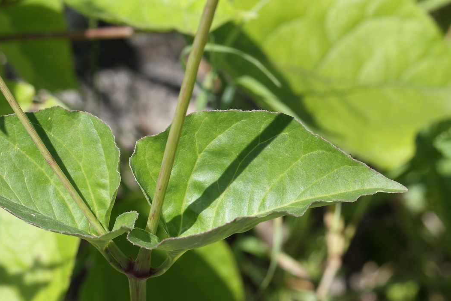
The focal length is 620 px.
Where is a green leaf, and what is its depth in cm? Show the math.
Location: (245, 175)
Edge pixels: (140, 183), (401, 185)
Size in the image = √((401 - 140)² + (185 - 183)²) = 261 px
Real size ≈ 5.3 cm
Depth = focal length × real size / size in the image = 620 × 5.3 / 261 = 12.6 cm
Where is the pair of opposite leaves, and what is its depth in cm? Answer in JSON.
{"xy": [196, 193], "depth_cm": 13.1}
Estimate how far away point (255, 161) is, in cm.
12.7
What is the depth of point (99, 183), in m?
0.13
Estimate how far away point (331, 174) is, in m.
0.12
